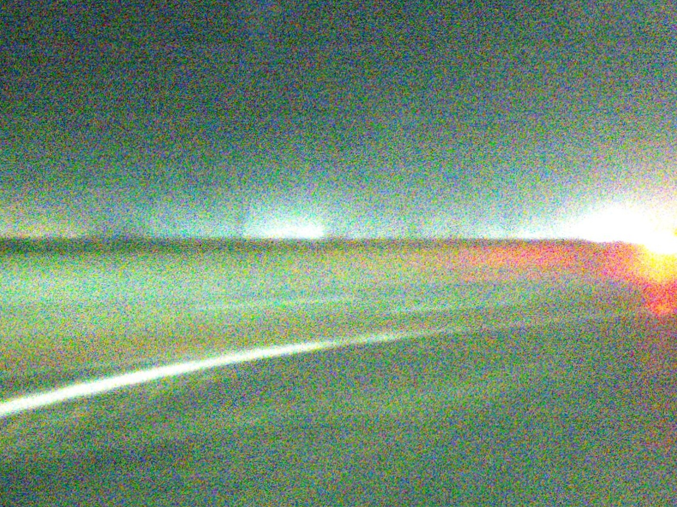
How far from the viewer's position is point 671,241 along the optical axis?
217 ft

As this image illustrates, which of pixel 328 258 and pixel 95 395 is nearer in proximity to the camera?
pixel 95 395

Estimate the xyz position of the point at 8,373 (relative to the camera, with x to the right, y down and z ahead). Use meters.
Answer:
(-2.94, 1.06, 18.69)

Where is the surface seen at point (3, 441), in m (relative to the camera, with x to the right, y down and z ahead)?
(-2.16, 1.21, 13.55)

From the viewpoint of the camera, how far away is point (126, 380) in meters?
18.0

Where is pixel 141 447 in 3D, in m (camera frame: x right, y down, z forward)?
(-1.26, 1.23, 13.33)

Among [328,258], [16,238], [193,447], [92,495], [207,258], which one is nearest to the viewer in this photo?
[92,495]

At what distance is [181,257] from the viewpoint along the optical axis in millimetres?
44560

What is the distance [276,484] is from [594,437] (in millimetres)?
3651

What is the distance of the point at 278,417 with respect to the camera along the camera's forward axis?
1496cm

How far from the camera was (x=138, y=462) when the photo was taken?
12.3m

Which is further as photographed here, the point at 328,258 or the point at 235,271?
the point at 328,258

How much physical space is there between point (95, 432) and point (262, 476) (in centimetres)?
243

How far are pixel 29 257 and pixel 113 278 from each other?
9.57ft

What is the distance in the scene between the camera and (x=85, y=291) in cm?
4171

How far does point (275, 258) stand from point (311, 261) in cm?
166

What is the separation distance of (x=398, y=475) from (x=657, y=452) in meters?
2.33

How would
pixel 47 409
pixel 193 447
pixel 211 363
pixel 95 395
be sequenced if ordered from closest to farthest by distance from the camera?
pixel 193 447 < pixel 47 409 < pixel 95 395 < pixel 211 363

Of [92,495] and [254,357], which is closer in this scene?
[92,495]

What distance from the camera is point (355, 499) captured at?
35.6 ft

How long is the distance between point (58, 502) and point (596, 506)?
109 inches

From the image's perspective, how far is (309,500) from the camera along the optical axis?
10799mm

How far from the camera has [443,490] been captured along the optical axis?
1147 cm
